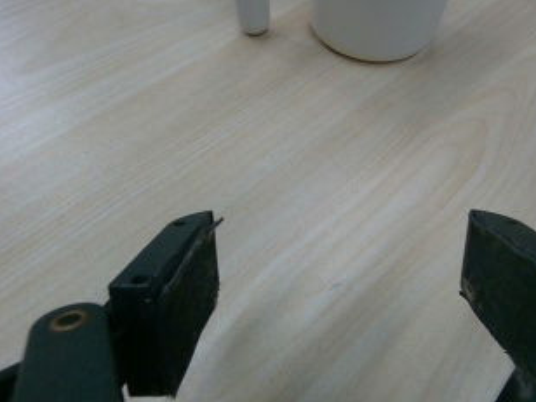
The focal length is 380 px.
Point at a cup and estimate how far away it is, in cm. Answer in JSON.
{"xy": [378, 25], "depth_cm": 18.0}
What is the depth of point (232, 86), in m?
0.186
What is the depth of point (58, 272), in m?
0.131
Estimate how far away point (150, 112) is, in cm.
17.5
